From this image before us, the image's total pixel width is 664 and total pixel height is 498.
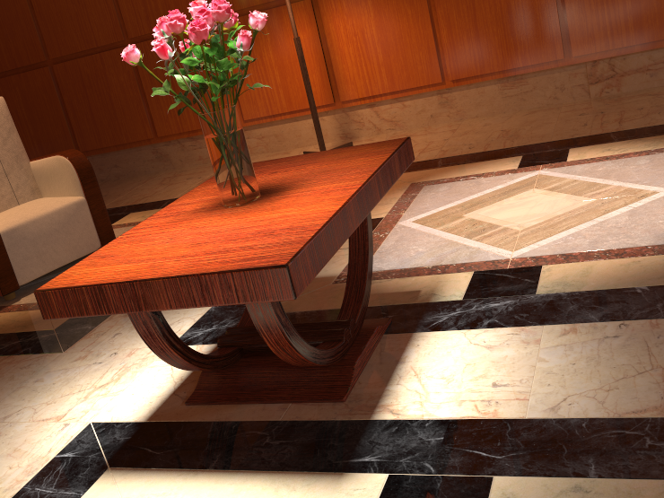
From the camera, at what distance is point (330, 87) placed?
5.77 metres

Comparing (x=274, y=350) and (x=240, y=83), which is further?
(x=240, y=83)

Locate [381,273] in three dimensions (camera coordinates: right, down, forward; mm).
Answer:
(191, 94, 3095)

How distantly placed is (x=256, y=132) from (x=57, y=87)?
181 cm

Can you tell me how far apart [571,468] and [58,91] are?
5.87 m

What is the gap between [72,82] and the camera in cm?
645

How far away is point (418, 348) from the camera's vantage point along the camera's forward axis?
7.92 feet

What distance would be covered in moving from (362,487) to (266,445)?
1.17 ft

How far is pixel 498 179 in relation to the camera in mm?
3976

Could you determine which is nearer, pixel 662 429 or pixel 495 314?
pixel 662 429

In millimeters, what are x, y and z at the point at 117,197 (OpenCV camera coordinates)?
(-1607, -384, 5885)

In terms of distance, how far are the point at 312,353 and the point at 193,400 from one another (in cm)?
47

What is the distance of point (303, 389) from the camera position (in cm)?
230

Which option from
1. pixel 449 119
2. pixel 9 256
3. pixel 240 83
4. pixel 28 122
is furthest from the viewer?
pixel 28 122

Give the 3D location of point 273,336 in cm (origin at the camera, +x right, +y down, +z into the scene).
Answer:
(-15, 22, 202)

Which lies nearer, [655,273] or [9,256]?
[655,273]

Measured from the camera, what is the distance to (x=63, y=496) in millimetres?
2051

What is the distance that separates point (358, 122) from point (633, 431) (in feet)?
14.1

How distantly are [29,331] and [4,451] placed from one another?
3.62ft

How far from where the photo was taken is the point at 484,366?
2.22 meters

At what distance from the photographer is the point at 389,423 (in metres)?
2.05

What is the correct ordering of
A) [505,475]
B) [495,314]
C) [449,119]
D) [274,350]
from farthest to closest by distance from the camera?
[449,119], [495,314], [274,350], [505,475]

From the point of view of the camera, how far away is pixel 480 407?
203 centimetres
